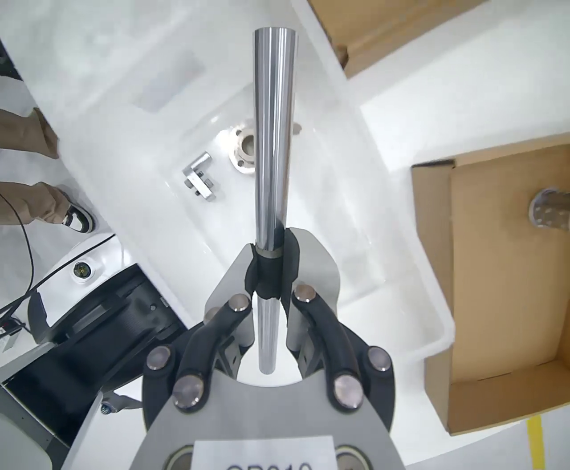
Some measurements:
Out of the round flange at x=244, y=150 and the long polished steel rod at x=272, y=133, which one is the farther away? That's the round flange.
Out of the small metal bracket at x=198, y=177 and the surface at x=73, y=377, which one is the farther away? That's the surface at x=73, y=377.
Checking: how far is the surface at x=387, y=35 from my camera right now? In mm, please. That's 190 mm.
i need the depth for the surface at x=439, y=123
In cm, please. It's roughly 21.2 cm from the lens.
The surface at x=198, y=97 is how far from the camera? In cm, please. Depth: 22.3 cm.
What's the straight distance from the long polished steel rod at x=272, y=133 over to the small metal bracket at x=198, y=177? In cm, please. 16.7 cm
